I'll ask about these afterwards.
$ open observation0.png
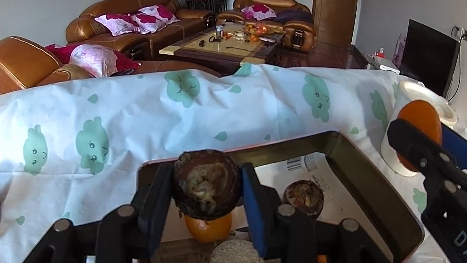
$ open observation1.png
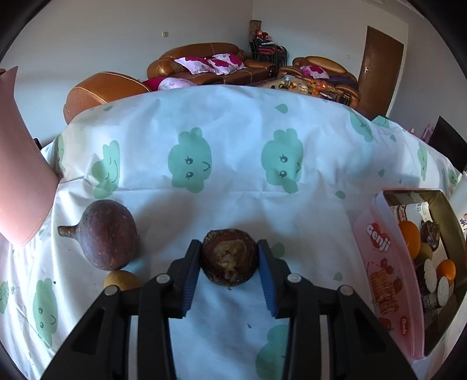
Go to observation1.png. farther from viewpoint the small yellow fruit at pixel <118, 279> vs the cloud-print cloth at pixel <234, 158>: The cloud-print cloth.
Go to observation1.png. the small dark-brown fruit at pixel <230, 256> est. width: 3.5 cm.
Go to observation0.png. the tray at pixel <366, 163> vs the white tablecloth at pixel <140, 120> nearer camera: The tray.
